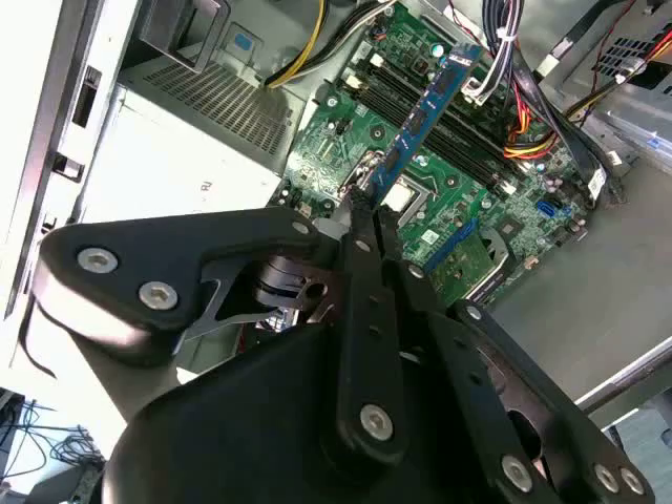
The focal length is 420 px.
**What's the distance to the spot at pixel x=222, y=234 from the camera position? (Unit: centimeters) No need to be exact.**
roughly 10 cm

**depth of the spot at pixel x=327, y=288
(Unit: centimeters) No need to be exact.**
roughly 11 cm

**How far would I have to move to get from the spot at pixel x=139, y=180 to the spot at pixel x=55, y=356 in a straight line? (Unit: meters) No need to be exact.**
roughly 0.15 m

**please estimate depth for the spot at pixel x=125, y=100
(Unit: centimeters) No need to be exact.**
roughly 18 cm

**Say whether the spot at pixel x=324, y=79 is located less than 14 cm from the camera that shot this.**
no

